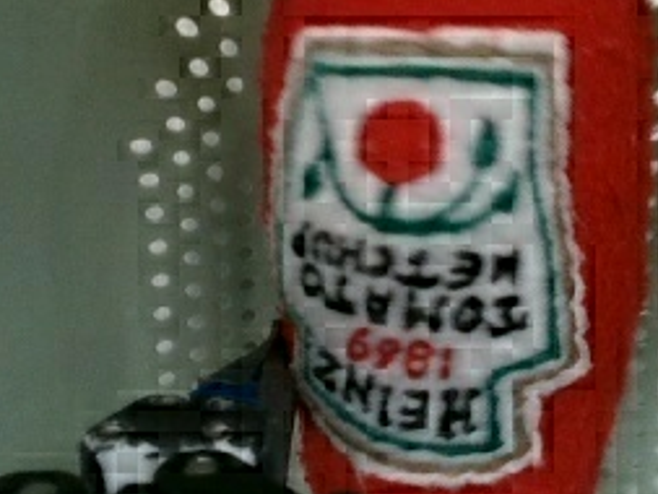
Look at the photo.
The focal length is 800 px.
What distance separates pixel x=589, y=360 from the camera (inches)? Number only. Answer: 5.6
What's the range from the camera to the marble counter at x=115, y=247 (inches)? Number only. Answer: marble counter not visible
Where in the image can you see the ketchup bottle? Answer: x=453, y=211
For this image, determine the depth of pixel x=344, y=105. Answer in inches. Number only. Answer: 5.2
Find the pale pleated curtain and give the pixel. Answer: not in view
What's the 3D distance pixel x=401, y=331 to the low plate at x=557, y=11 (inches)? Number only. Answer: not in this picture
